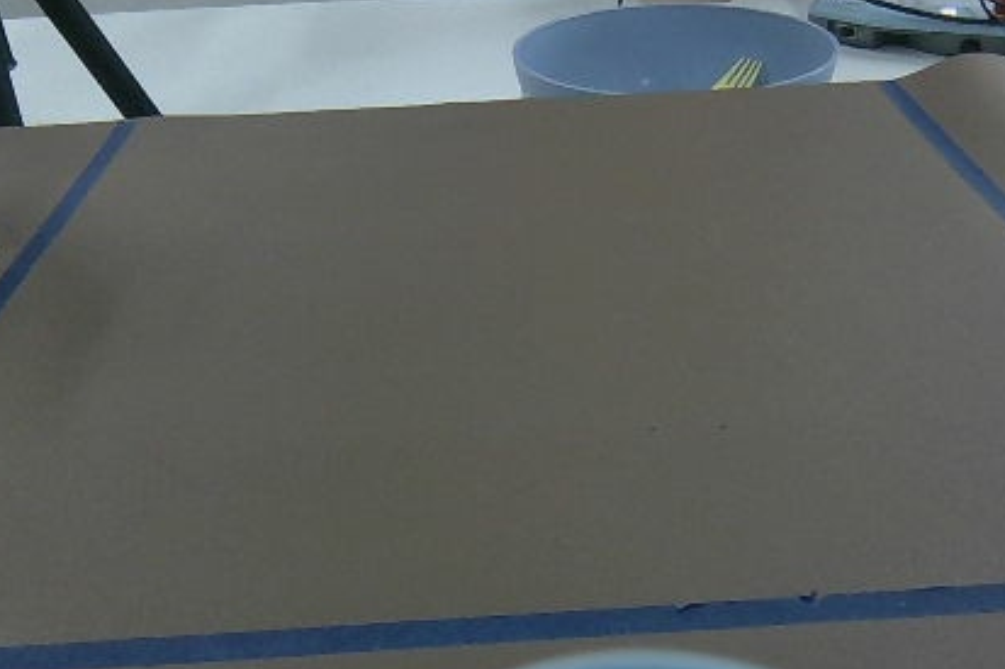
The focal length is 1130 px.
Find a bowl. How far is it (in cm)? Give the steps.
Position in the image: (638, 47)
Endpoints: (514, 54), (835, 43)
Size in the image = sqrt((835 - 514)^2 + (54 - 43)^2) = 321 px
Real size ≈ 19.7 cm
Depth = focal length * real size / size in the image = 1130 * 19.7 / 321 = 69.3 cm
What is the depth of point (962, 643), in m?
0.268
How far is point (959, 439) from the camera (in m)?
0.335
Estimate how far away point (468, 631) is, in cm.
27.7
